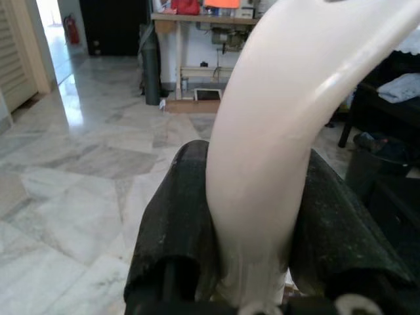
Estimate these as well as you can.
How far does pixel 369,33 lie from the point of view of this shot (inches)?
Maybe 3.0 in.
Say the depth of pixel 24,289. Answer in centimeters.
I'd say 86.9 cm.
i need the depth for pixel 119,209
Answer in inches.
47.0 in, roughly.
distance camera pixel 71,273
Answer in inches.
Approximately 36.3 in.
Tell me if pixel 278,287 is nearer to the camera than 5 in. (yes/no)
Yes
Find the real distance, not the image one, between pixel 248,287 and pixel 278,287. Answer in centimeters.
Around 0.9 cm, point to point.
